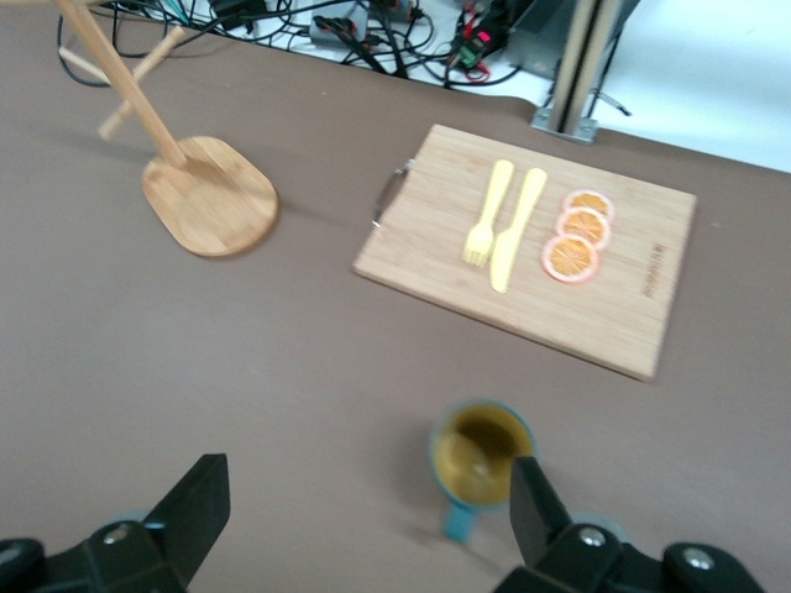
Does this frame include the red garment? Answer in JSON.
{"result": false}
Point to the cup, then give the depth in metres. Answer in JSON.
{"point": [482, 451], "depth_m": 0.42}
